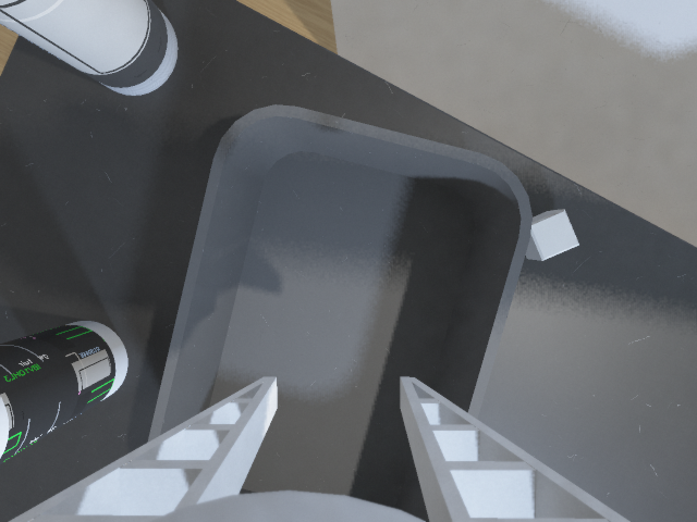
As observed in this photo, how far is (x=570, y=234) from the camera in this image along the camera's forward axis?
0.26m

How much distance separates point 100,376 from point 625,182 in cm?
113.4

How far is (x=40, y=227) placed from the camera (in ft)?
0.97

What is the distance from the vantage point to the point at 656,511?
0.29m

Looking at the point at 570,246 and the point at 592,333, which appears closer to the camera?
the point at 570,246

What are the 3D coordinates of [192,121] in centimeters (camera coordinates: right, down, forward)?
(-11.7, -10.5, 28.6)

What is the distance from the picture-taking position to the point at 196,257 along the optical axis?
0.21 metres

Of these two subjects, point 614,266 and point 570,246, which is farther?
point 614,266

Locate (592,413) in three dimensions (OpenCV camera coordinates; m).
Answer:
(0.185, 0.116, 0.289)

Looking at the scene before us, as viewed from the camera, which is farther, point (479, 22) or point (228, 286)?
point (479, 22)

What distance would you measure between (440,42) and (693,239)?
0.91m

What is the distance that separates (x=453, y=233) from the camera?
0.924 ft

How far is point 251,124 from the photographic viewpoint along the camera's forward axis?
0.20m

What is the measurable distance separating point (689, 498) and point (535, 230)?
0.24 meters

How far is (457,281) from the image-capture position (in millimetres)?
284

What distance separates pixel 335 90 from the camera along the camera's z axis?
0.923 ft

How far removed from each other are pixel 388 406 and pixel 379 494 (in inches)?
2.76
